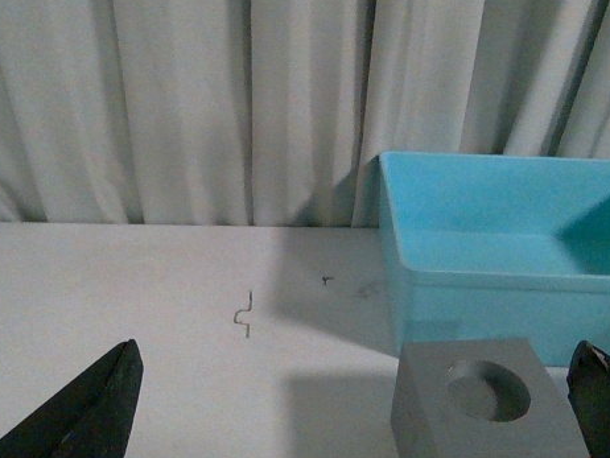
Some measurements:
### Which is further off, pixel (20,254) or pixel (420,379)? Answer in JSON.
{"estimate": "pixel (20,254)"}

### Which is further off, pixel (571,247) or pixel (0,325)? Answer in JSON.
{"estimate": "pixel (571,247)"}

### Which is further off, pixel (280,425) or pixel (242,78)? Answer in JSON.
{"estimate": "pixel (242,78)"}

